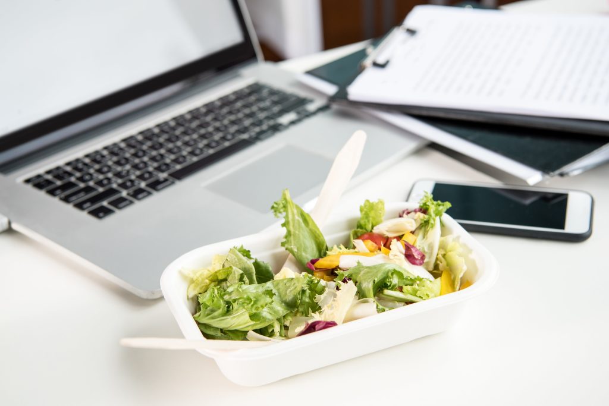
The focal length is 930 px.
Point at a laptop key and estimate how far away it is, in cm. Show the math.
Location: (209, 159)
Endpoints: (171, 176), (250, 141)
Size in pixels = sqrt((250 - 171)^2 + (176 - 141)^2) = 86 px
Real size ≈ 7.0 cm
Depth = focal length * real size / size in pixels = 930 * 7.0 / 86 = 75.7 cm
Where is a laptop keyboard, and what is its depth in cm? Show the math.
Location: (172, 149)
Endpoints: (41, 191), (326, 105)
Size in pixels = sqrt((326 - 41)^2 + (191 - 105)^2) = 298 px
Real size ≈ 24.5 cm
Depth = focal length * real size / size in pixels = 930 * 24.5 / 298 = 76.5 cm
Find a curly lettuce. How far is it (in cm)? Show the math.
Location: (256, 306)
Endpoints: (194, 318), (323, 290)
Size in pixels = sqrt((323 - 194)^2 + (318 - 290)^2) = 132 px
Real size ≈ 7.5 cm
Depth = focal length * real size / size in pixels = 930 * 7.5 / 132 = 52.8 cm
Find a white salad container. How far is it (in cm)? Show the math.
Location: (333, 336)
Endpoints: (178, 324), (492, 285)
Size in pixels = sqrt((492 - 178)^2 + (324 - 285)^2) = 316 px
Real size ≈ 18.4 cm
Depth = focal length * real size / size in pixels = 930 * 18.4 / 316 = 54.2 cm
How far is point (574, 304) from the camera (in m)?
0.59
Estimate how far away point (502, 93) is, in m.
0.77
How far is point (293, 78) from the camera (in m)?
0.89
